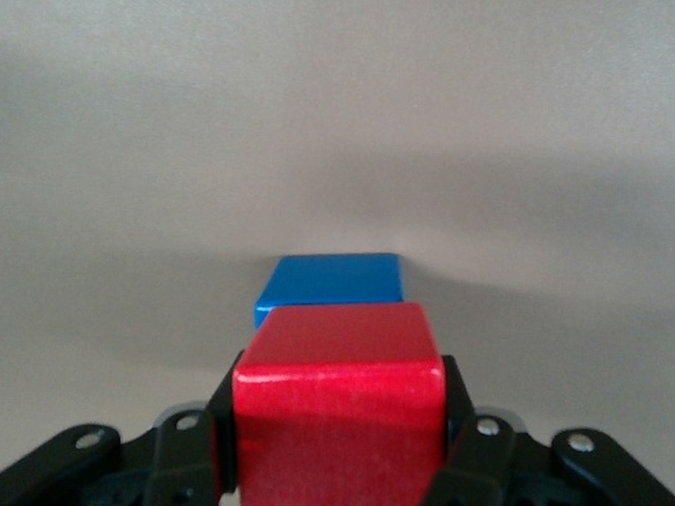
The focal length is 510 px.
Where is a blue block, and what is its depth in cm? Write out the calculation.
Pixel: (327, 283)
Opposite edges: (261, 294), (401, 268)
Size in pixels = √((401 - 261)² + (294 - 268)²) = 142 px
True size ≈ 5.3 cm
Depth = focal length · true size / size in pixels = 510 · 5.3 / 142 = 19.0 cm
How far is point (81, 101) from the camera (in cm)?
19.5
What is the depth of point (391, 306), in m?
0.16
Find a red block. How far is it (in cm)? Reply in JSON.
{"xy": [339, 411], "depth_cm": 12.0}
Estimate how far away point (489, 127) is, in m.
0.20
